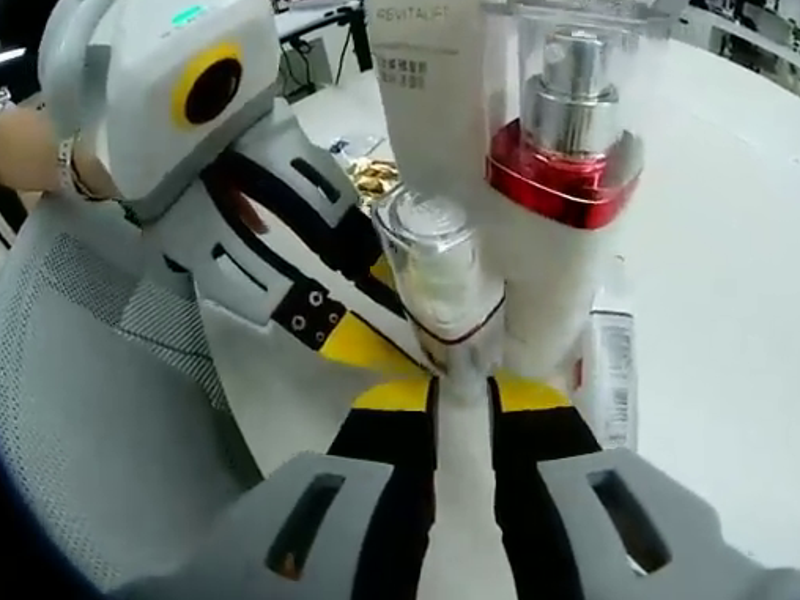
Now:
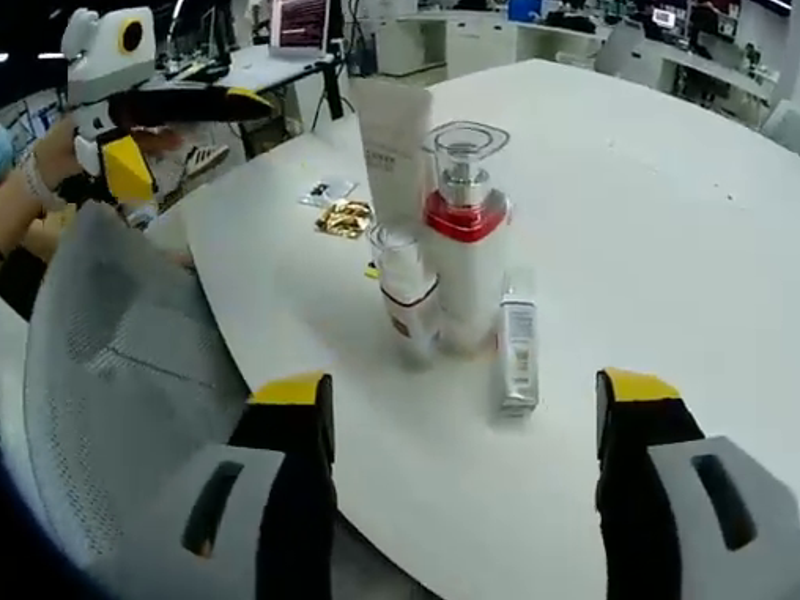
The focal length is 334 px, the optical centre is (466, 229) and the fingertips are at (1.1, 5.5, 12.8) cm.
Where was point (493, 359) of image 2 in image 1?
[572, 397]
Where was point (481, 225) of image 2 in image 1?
[606, 197]
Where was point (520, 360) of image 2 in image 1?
[618, 406]
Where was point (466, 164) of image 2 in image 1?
[587, 52]
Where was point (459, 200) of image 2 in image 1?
[565, 138]
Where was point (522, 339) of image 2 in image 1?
[619, 372]
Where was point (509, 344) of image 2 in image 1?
[602, 379]
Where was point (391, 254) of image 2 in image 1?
[420, 251]
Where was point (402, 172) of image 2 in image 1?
[440, 85]
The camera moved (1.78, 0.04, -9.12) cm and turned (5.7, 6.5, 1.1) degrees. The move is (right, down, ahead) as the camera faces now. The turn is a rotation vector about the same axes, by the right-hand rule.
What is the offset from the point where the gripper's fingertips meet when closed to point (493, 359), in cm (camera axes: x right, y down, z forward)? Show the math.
In image 1: (572, 397)
Lens distortion: too large to triangulate
Depth by eye ~ 23.9 cm
Right of the camera ~ 2.1 cm
Down from the camera ~ 9.9 cm
From the fingertips = (right, down, depth) - fingertips = (2.1, 9.9, 23.9) - (1.1, 5.5, 12.8) = (1.0, 4.4, 11.1) cm
Is that point where the fingertips would close? no
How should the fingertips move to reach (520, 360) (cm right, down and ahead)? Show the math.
In image 1: (618, 406)
Lens distortion: too large to triangulate
Depth by eye ~ 20.6 cm
Right of the camera ~ 3.6 cm
Down from the camera ~ 8.7 cm
From the fingertips = (right, down, depth) - fingertips = (3.6, 8.7, 20.6) - (1.1, 5.5, 12.8) = (2.5, 3.2, 7.8) cm
Is that point where the fingertips would close? no
